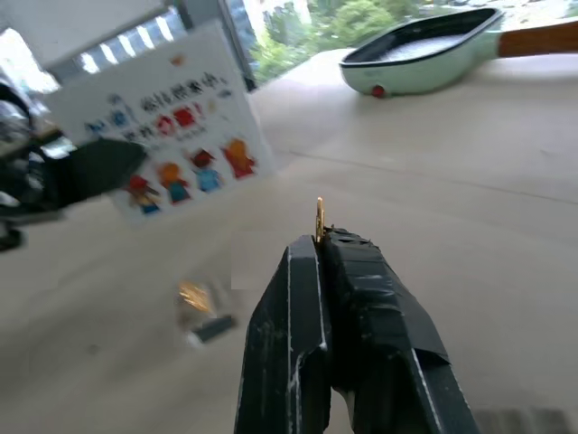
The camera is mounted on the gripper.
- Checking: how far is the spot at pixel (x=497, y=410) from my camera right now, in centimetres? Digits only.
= 13.0
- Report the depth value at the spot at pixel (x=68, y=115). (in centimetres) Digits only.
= 32.0
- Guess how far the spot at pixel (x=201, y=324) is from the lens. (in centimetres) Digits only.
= 22.1
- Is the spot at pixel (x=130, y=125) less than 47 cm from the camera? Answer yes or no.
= Yes
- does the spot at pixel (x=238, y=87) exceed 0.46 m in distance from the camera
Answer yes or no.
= No
